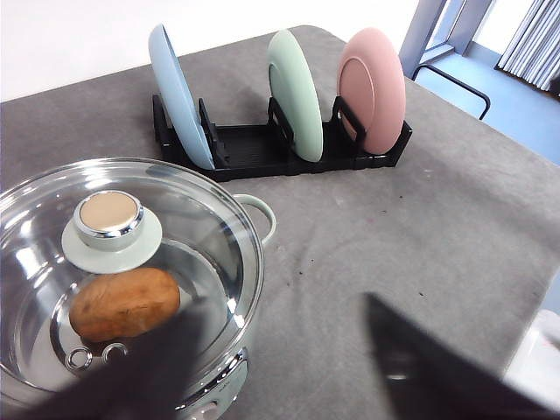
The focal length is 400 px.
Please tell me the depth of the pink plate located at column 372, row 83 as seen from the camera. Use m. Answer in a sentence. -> The z-distance from the camera to the pink plate located at column 372, row 83 is 0.590 m.
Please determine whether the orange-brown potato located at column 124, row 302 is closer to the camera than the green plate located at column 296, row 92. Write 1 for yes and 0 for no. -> 1
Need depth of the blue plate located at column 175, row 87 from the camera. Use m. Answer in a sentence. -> The z-distance from the camera to the blue plate located at column 175, row 87 is 0.475 m.
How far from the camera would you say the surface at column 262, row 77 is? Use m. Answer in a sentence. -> Measured from the camera, the surface at column 262, row 77 is 0.867 m away.
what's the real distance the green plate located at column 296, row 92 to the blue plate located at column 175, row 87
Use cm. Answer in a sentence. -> Taking depth into account, the green plate located at column 296, row 92 and the blue plate located at column 175, row 87 are 15.3 cm apart.
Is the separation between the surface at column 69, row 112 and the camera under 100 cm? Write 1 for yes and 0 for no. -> 1
